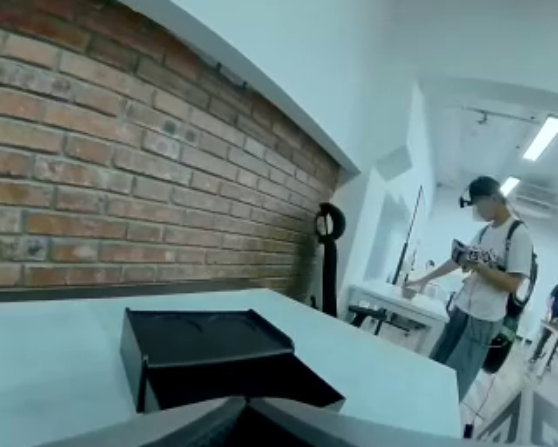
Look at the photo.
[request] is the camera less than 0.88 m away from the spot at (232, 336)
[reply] Yes
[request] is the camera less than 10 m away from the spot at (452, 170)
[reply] Yes
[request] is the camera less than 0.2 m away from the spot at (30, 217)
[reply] No
